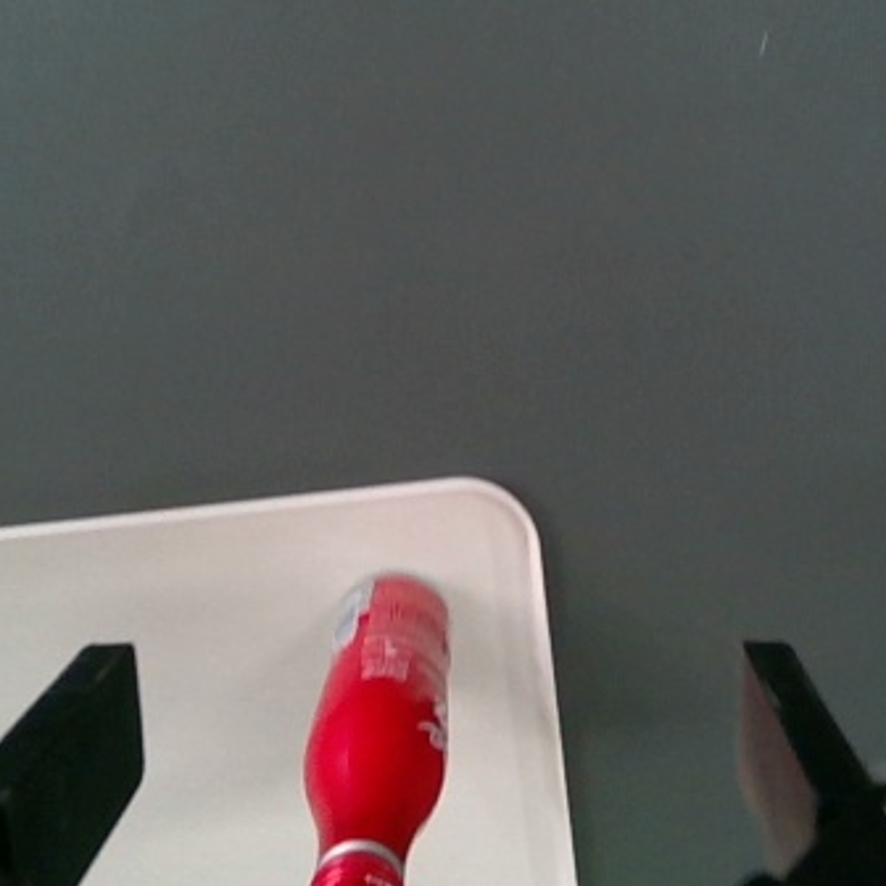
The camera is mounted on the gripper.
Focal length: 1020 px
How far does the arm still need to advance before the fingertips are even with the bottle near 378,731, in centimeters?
18.0 centimeters in the pointing direction.
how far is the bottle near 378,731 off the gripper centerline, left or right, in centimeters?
Estimate: 3.0 centimeters to the left.
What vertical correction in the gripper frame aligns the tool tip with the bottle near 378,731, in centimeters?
The gripper should go 11.5 centimeters down.
